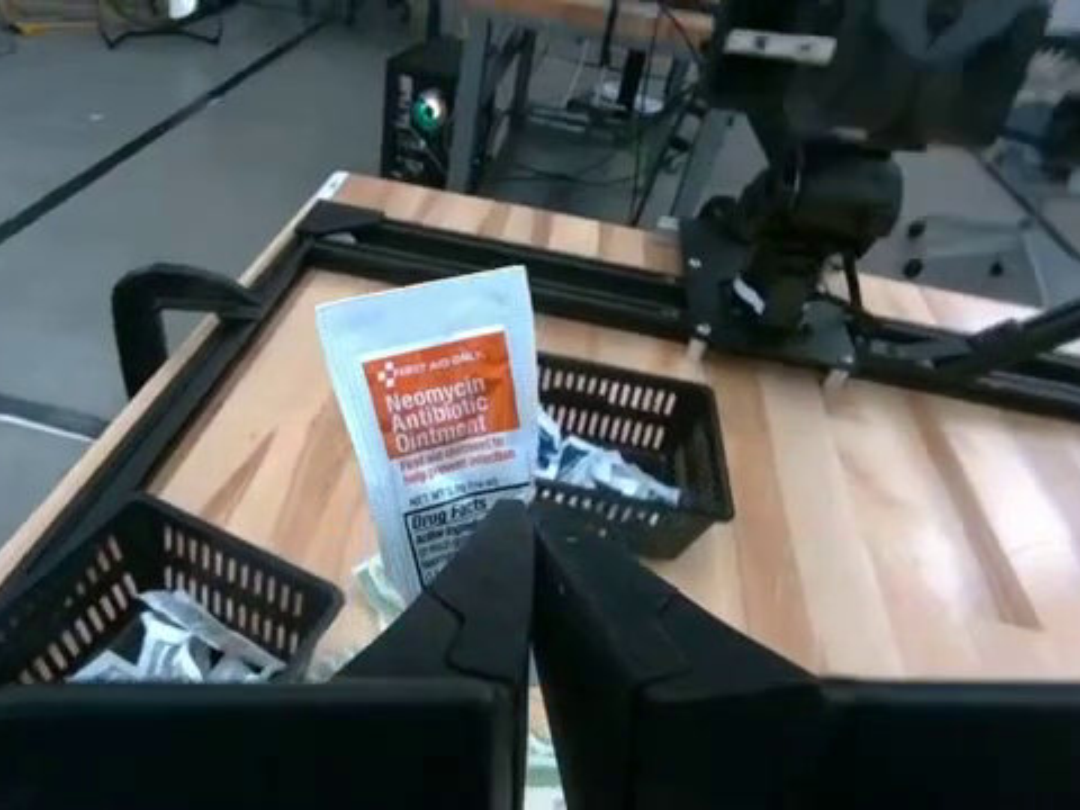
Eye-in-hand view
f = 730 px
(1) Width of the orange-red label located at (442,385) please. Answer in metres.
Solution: I'd estimate 0.016 metres.
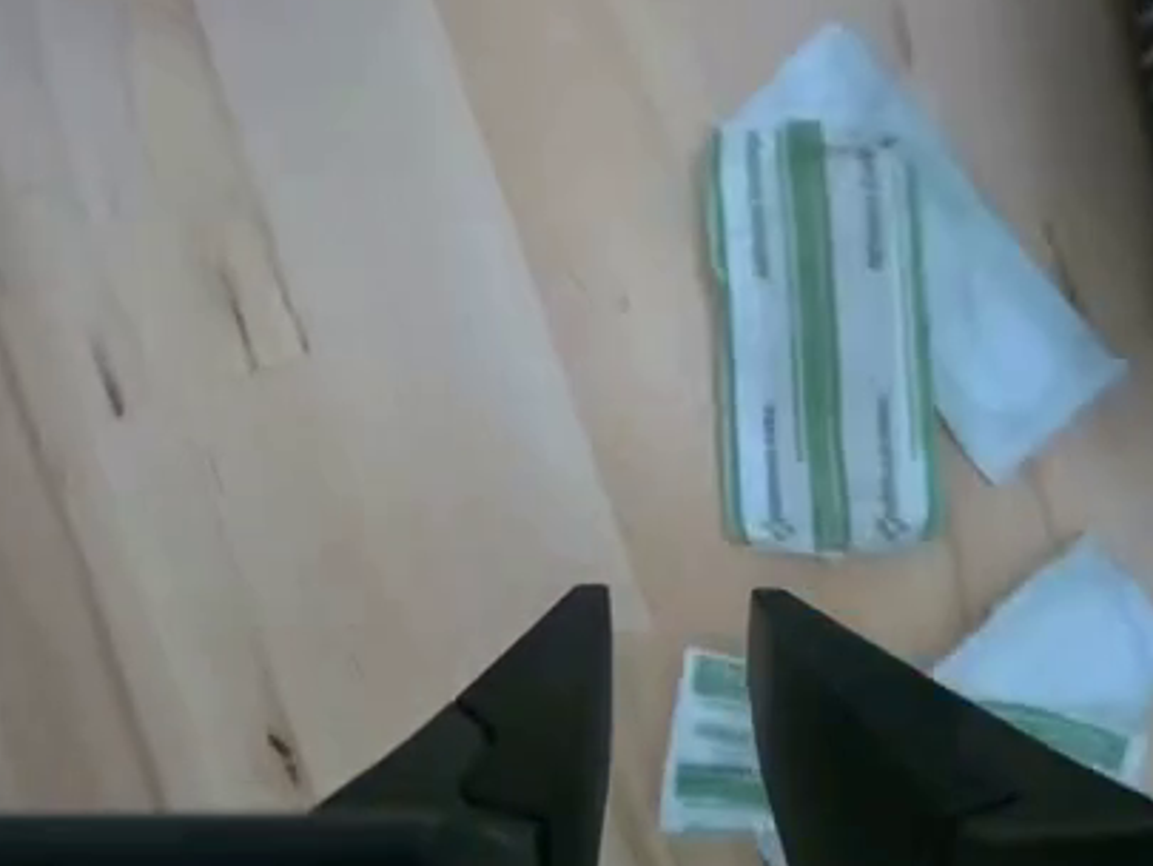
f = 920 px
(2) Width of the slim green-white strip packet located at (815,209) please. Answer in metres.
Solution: I'd estimate 0.041 metres.
